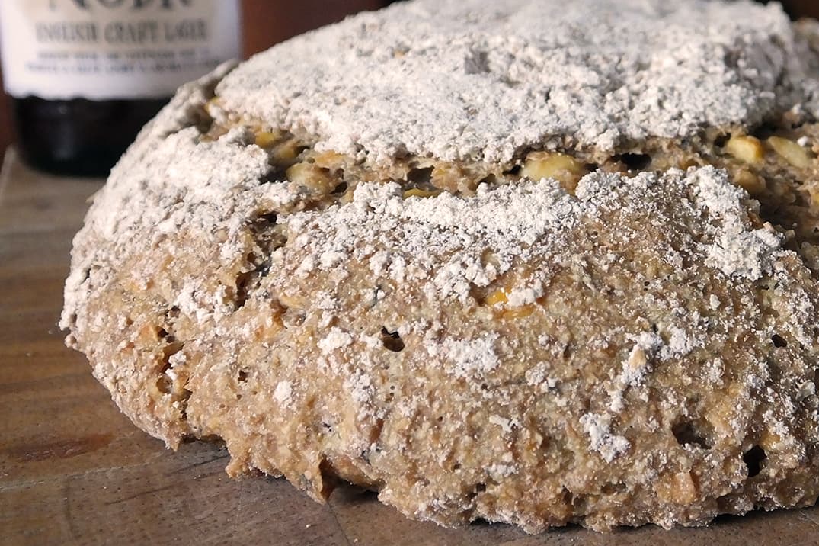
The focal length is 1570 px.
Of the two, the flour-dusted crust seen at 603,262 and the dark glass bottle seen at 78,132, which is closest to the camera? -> the flour-dusted crust
